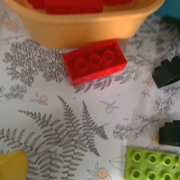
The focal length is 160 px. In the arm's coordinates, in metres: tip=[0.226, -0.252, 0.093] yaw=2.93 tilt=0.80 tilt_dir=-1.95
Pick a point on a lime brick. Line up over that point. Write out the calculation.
Lime brick: pixel (154, 168)
Where the gripper would land: (90, 156)
Gap right in the image ≈ 0.064 m
Gap up in the image ≈ -0.013 m
Image right, in the arm's axes = (cos(yaw), sin(yaw)) = (cos(2.93), sin(2.93)) = (-0.978, 0.210)
Image up, in the arm's axes = (-sin(yaw), cos(yaw)) = (-0.210, -0.978)
Move = gap right * image right + gap up * image up = 0.064 * (-0.978, 0.210) + (-0.013) * (-0.210, -0.978) = (-0.060, 0.026) m
New position = tip + move = (0.226, -0.252) + (-0.060, 0.026) = (0.166, -0.226) m
Length of the move = sqrt((-0.060)^2 + 0.026^2) = 0.065 m
Lined up already (within 0.02 m)? 0.065 >= 0.02, so no
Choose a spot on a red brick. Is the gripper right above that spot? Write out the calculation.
Red brick: pixel (94, 61)
Where the gripper would land: (90, 156)
Gap right in the image ≈ 0.002 m
Gap up in the image ≈ 0.099 m
Image right, in the arm's axes = (cos(yaw), sin(yaw)) = (cos(2.93), sin(2.93)) = (-0.978, 0.210)
Image up, in the arm's axes = (-sin(yaw), cos(yaw)) = (-0.210, -0.978)
Move = gap right * image right + gap up * image up = 0.002 * (-0.978, 0.210) + 0.099 * (-0.210, -0.978) = (-0.023, -0.096) m
New position = tip + move = (0.226, -0.252) + (-0.023, -0.096) = (0.203, -0.348) m
Length of the move = sqrt((-0.023)^2 + (-0.096)^2) = 0.099 m
Lined up (within 0.02 m)? 0.099 >= 0.02, so no
